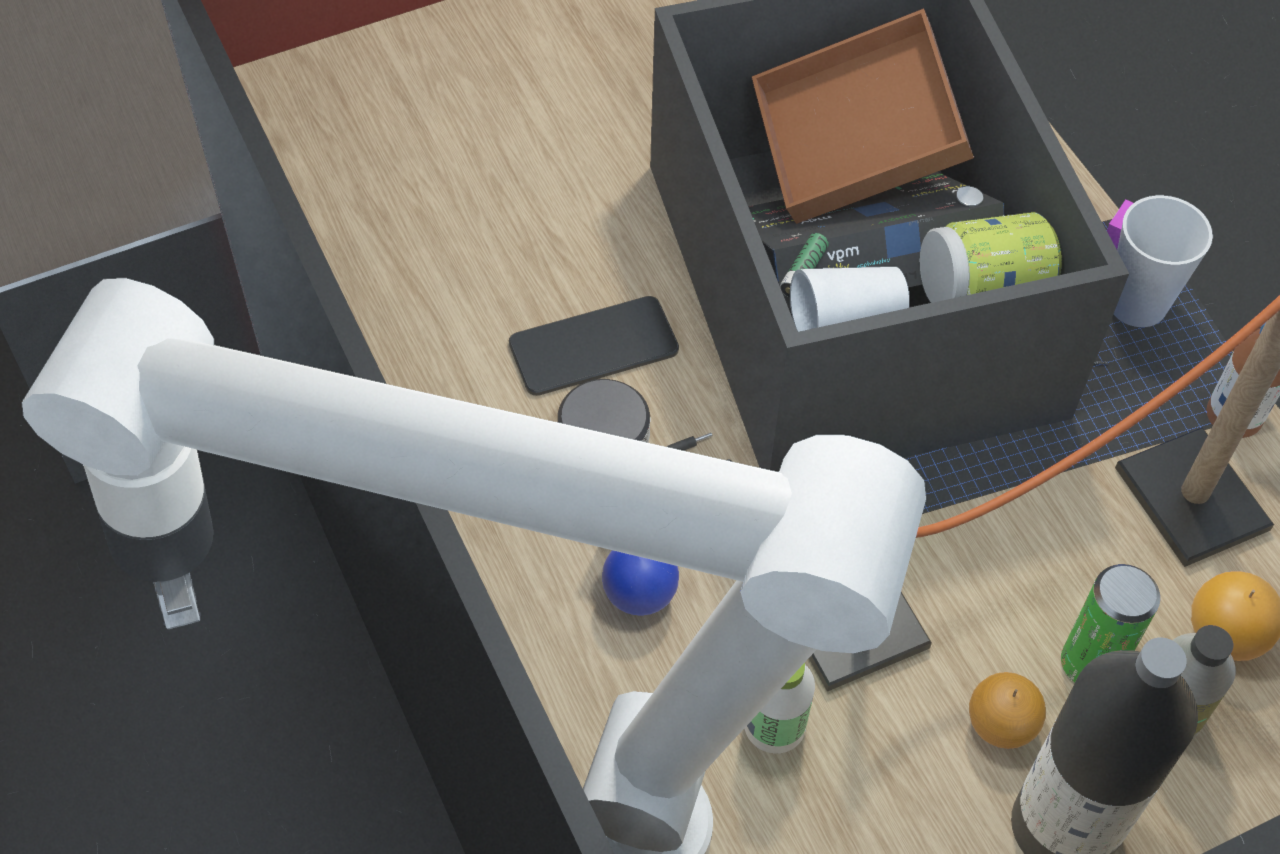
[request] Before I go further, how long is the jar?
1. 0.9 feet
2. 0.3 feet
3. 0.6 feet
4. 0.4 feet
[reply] 4.
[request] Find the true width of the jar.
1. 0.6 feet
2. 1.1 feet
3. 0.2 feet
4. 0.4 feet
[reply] 3.
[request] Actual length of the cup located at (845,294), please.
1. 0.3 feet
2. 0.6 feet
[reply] 1.
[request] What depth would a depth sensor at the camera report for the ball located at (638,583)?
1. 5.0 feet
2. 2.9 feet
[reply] 1.
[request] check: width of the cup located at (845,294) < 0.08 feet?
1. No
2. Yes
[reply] 1.
